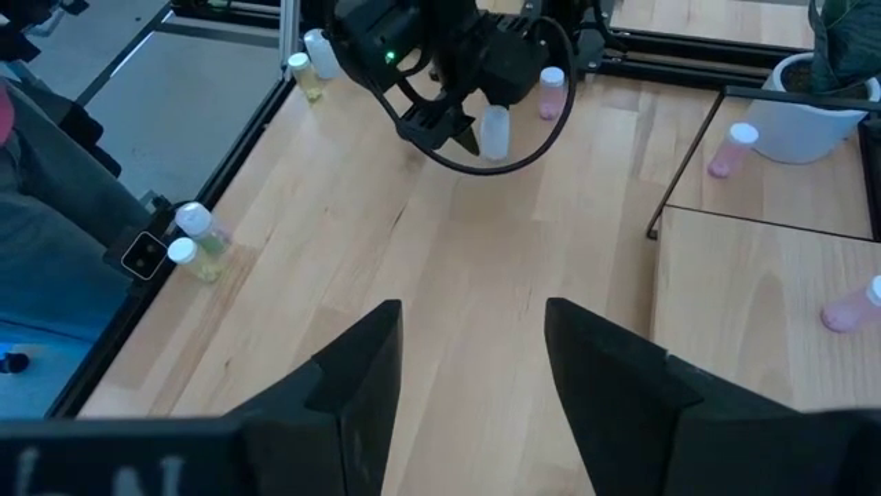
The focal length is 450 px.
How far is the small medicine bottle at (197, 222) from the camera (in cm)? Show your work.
Physical size ≈ 6.6 cm
Opposite edges: (181, 206), (224, 249)
Size in pixels = sqrt((224 - 181)^2 + (249 - 206)^2) = 61 px
Distance from the camera = focal length * physical size / size in pixels = 450 * 6.6 / 61 = 48.7 cm
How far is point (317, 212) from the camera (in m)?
0.538
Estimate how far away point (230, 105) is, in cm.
179.7
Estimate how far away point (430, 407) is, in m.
0.411
